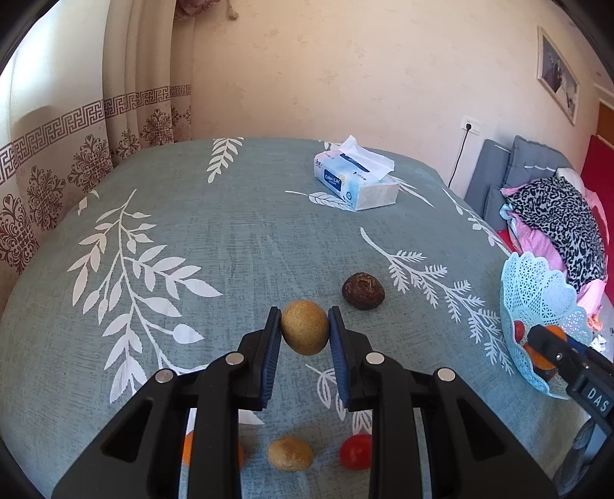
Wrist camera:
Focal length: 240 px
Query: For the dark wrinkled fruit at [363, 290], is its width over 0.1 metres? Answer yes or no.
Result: No.
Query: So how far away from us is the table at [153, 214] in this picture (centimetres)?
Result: 27.8 centimetres.
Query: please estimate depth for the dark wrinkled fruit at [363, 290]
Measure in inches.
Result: 8.3 inches.
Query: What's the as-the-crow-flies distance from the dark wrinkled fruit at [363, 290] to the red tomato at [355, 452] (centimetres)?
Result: 13.9 centimetres.
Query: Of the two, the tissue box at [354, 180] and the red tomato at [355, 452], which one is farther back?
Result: The tissue box.
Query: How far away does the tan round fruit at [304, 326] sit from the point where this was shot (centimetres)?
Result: 10.7 centimetres.
